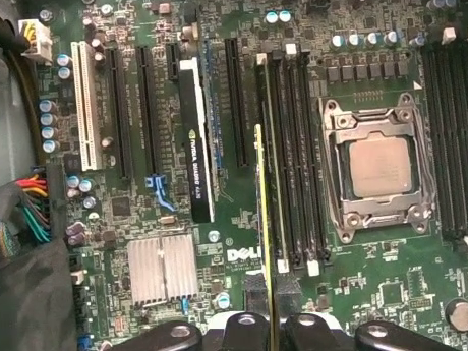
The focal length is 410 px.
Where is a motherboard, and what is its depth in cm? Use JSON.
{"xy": [289, 81], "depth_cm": 28.4}
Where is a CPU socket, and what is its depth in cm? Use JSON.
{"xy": [379, 179], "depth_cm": 28.4}
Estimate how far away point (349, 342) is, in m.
0.105
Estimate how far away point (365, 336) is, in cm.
10.4
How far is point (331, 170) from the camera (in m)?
0.286
